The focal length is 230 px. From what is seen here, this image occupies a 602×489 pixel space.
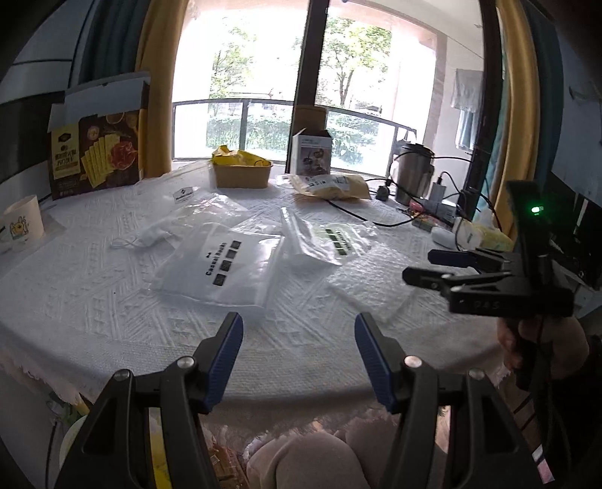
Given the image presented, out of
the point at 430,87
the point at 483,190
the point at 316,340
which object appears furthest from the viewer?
the point at 430,87

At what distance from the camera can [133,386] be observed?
0.06 meters

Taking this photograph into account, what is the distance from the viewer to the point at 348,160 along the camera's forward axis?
2.23 meters

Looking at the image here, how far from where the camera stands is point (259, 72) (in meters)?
1.70

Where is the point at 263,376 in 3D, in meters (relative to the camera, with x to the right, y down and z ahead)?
(-0.024, 0.087, 0.152)

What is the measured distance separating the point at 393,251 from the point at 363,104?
2.35 metres

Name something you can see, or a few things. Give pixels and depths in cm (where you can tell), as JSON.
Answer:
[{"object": "small carton", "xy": [312, 154], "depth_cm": 54.0}, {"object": "kettle", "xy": [412, 173], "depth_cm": 52.0}, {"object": "bubble-wrap sheet", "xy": [373, 286], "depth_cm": 25.7}, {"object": "cracker box", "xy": [96, 150]}, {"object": "paper cup", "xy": [21, 222]}, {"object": "yellow padded mailer", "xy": [331, 186], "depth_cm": 48.2}]

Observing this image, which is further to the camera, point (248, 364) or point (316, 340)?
point (316, 340)

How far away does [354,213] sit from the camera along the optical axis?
1.490 feet

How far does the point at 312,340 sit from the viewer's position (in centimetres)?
18.6

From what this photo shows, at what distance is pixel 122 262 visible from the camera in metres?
0.23

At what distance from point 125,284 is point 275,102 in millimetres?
2234

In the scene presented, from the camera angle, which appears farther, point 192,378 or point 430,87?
point 430,87

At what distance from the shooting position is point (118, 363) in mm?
129

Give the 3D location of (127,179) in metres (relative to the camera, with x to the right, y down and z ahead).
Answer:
(-0.476, -0.216, 0.494)

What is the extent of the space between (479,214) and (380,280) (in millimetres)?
306

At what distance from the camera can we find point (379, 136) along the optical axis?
6.776 ft

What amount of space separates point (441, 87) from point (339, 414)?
263.6cm
